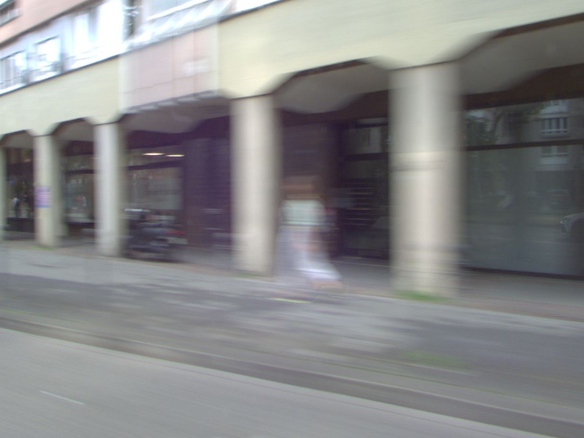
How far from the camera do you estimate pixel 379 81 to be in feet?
30.3

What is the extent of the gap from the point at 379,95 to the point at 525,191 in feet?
10.2

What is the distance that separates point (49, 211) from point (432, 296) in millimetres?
10819

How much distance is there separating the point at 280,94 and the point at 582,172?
5.05 metres

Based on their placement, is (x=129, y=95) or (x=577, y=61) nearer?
(x=577, y=61)

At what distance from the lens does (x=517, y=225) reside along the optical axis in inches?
367

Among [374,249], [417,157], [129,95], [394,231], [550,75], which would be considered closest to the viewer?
[417,157]

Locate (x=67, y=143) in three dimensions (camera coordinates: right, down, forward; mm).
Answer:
(-8045, -2581, 17177)

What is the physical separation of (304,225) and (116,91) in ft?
22.9

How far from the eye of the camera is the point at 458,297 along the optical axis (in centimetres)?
755

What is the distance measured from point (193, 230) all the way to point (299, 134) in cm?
415

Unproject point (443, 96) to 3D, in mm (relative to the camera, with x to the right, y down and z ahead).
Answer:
(2038, -1617, 7157)

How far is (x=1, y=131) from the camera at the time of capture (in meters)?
15.1

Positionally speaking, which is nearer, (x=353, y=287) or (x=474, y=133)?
(x=353, y=287)

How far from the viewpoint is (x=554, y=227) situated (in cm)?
899

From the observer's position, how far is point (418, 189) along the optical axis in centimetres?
741

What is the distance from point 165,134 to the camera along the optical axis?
14.2 m

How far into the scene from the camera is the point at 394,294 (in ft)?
25.3

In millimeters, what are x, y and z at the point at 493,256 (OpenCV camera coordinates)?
(3533, 619, 9545)

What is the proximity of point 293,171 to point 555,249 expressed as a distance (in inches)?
205

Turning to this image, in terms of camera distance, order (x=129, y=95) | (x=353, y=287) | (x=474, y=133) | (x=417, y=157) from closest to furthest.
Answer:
(x=417, y=157), (x=353, y=287), (x=129, y=95), (x=474, y=133)

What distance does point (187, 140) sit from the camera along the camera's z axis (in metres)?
13.6

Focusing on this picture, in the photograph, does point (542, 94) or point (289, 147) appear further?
point (289, 147)
